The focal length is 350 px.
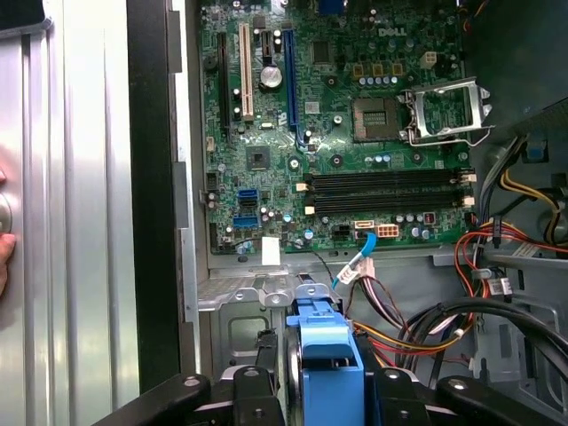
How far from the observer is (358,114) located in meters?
0.327

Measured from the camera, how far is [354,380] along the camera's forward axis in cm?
11.1

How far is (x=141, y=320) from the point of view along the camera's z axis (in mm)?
159

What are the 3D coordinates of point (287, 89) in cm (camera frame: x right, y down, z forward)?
(0.4, -11.9, 32.5)

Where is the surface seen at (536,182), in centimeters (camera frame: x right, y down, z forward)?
(24.5, -3.4, 33.7)

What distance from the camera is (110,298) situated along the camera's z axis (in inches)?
13.03

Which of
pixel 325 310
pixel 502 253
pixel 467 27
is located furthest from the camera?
pixel 467 27

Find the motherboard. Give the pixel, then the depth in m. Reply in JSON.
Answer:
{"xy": [355, 133], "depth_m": 0.325}

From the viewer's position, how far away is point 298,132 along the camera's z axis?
31.8cm

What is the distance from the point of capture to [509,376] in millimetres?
274

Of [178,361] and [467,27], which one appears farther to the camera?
[467,27]

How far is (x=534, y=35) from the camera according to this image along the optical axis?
0.249m

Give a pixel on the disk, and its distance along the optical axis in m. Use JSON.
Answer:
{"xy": [326, 351], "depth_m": 0.116}

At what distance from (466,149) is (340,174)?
12.2 cm

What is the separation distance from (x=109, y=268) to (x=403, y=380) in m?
0.305

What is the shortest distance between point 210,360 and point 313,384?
232 millimetres

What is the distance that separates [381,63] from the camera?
0.331 meters

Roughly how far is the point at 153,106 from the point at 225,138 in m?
0.160

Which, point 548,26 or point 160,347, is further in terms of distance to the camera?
point 548,26
